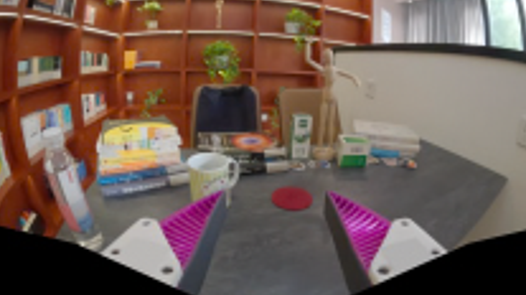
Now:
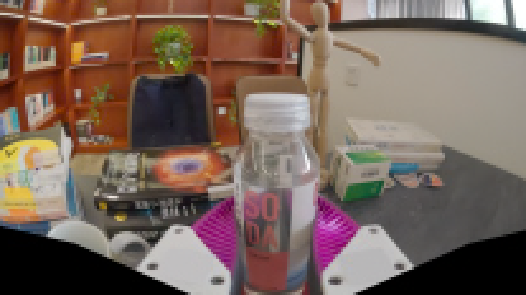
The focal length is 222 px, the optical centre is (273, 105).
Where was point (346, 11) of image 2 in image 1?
[377, 27]
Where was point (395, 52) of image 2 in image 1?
[400, 70]
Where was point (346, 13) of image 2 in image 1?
[377, 29]
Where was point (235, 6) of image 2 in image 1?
[276, 24]
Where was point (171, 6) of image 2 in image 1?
[219, 23]
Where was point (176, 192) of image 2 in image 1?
[247, 151]
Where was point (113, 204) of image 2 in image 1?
hidden
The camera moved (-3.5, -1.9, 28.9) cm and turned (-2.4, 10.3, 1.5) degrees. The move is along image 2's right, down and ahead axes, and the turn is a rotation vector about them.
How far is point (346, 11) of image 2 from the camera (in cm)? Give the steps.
Match in image 1: (377, 27)
Lens distortion: too large to triangulate
Estimated depth ~ 259.0 cm
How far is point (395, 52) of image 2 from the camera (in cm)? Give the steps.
Match in image 1: (400, 70)
Lens distortion: too large to triangulate
Estimated depth ~ 76.6 cm
